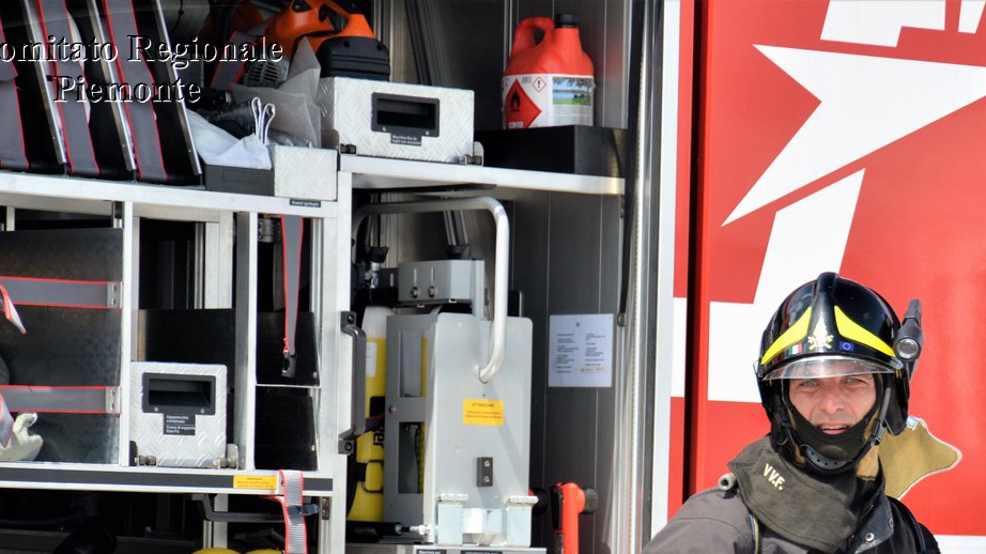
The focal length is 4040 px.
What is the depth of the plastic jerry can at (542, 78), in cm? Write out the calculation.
Edge pixels: (545, 17), (545, 127)
Actual span ≈ 30.9 cm
Span in pixels = 127 - 17 = 110 px
Depth = focal length · actual span / span in pixels = 4040 · 30.9 / 110 = 1134.9 cm
